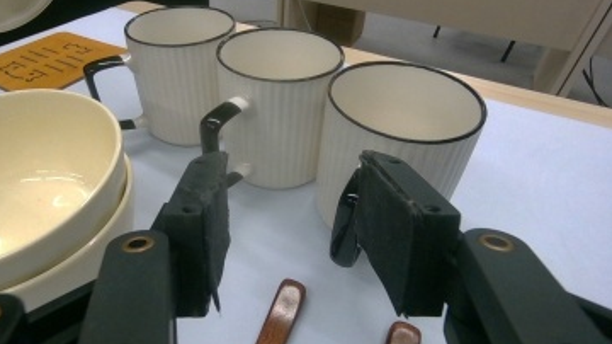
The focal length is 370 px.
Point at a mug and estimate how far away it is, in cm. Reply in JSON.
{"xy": [174, 34], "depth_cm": 33.2}
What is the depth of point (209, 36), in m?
0.331
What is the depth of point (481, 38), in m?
2.235
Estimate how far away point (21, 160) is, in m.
0.225
